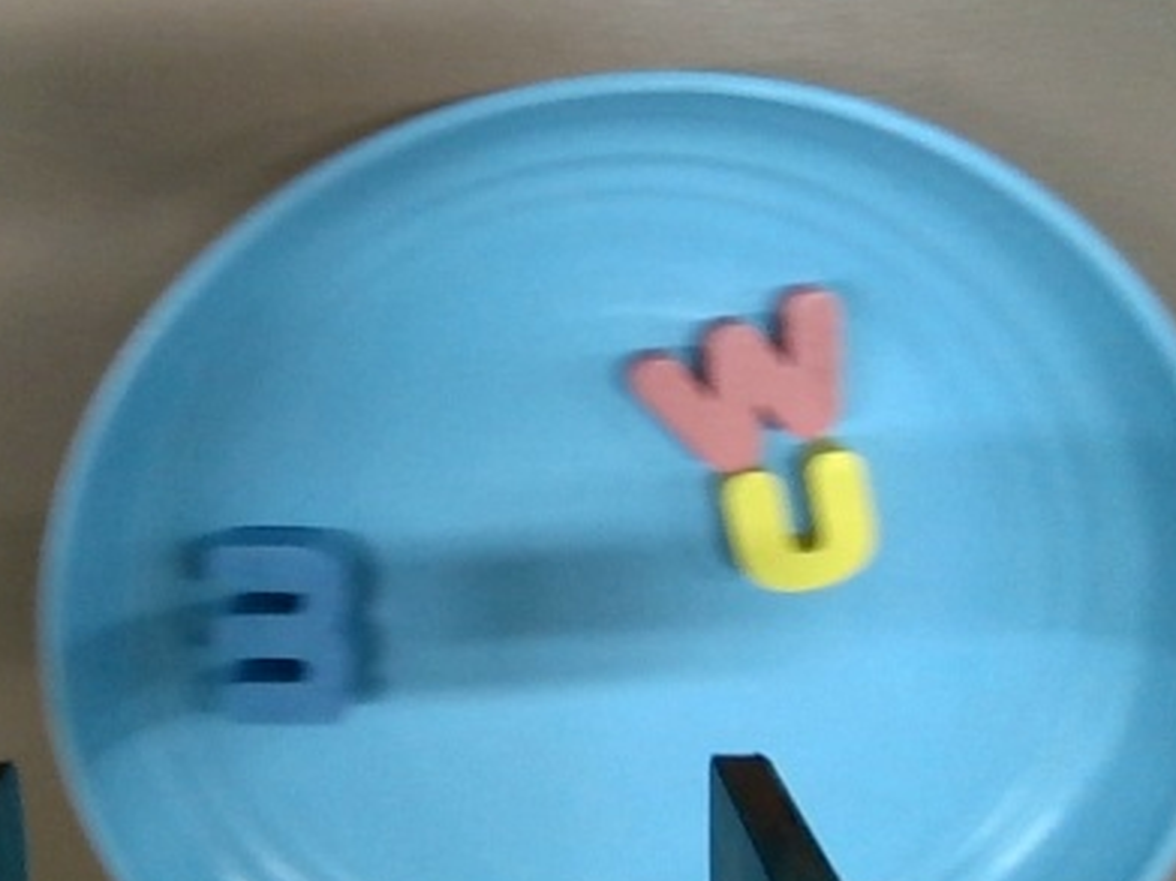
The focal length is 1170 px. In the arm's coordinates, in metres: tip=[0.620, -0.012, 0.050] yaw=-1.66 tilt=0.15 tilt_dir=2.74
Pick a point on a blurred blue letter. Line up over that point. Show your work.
Blurred blue letter: at (281, 626)
Spot straight below the gripper: (396, 609)
Gap right in the image ≈ -0.020 m
Gap up in the image ≈ -0.001 m
Image right, in the arm's axes = (cos(yaw), sin(yaw)) = (cos(-1.66), sin(-1.66)) = (-0.089, -0.996)
Image up, in the arm's axes = (-sin(yaw), cos(yaw)) = (0.996, -0.089)
Move = gap right · image right + gap up · image up = -0.020 · (-0.089, -0.996) + (-0.001) · (0.996, -0.089) = (0.001, 0.020) m
Goal = tip + move = (0.620, -0.012) + (0.001, 0.020) = (0.621, 0.008) m
Length of the move = √(0.001² + 0.020²) = 0.02002 m
Lined up before moving (within 0.02 m)? 0.02002 ≥ 0.02, so no
